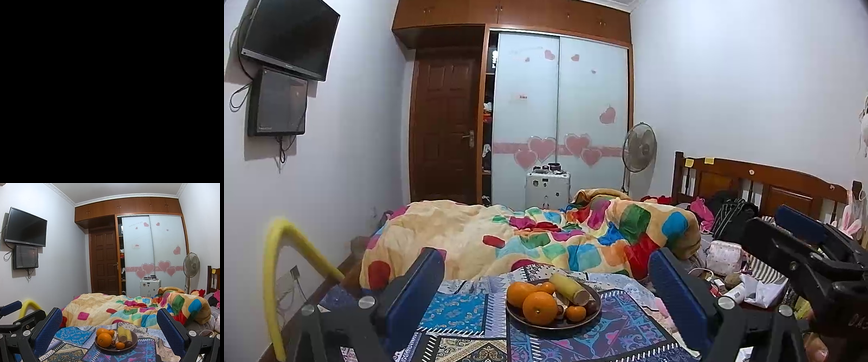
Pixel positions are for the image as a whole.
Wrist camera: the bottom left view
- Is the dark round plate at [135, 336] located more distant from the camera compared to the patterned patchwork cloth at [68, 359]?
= Yes.
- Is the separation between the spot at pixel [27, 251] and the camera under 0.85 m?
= No.
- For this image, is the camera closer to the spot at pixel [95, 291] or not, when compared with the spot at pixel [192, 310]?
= No.
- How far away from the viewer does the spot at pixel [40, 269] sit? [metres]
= 1.48
